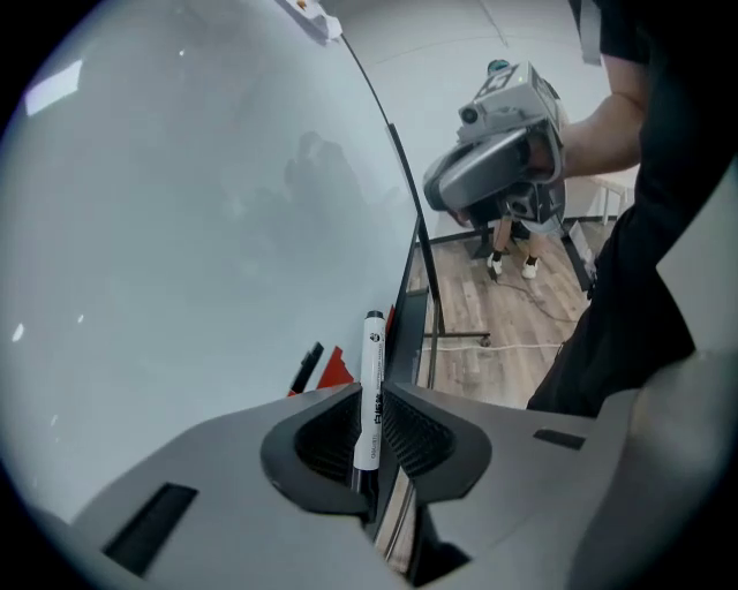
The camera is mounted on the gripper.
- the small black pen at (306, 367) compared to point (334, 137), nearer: the small black pen at (306, 367)
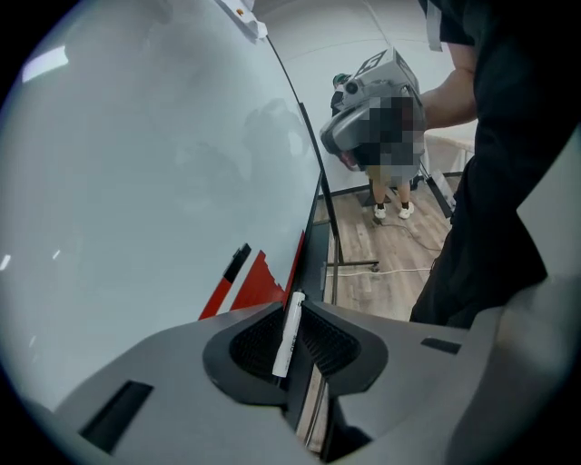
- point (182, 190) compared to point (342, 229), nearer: point (182, 190)
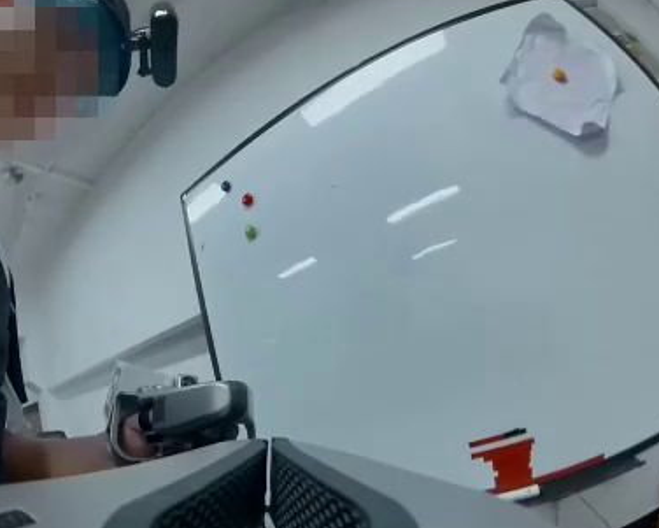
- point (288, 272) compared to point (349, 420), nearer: point (349, 420)
